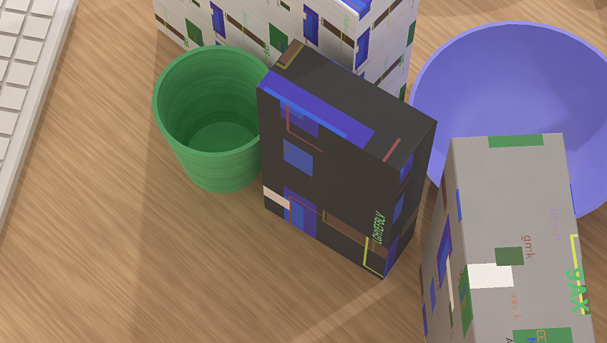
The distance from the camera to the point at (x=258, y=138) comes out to 761 mm.
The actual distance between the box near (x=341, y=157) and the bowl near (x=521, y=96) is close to 223 mm.
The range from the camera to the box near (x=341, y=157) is 685 mm.
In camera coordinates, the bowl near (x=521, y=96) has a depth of 861 mm.
